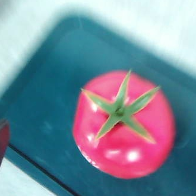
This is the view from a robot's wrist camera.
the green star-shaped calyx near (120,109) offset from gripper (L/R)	0.9 centimetres to the right
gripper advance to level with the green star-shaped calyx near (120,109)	5.9 centimetres
